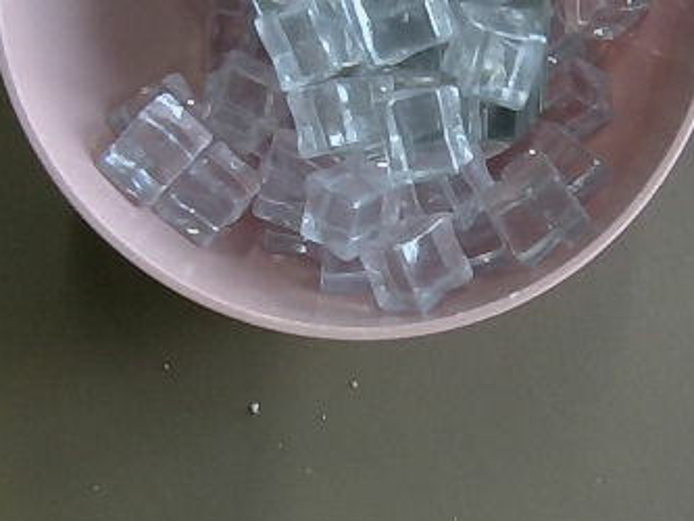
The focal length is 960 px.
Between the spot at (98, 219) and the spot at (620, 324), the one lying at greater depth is the spot at (620, 324).
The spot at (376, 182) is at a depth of 276 millimetres.
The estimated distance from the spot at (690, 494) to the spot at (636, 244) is 95 millimetres.
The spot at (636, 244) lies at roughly 352 millimetres from the camera.
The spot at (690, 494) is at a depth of 346 millimetres.
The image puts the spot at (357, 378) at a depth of 356 millimetres.
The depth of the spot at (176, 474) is 358 millimetres.
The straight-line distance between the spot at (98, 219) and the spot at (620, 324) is 191 millimetres.
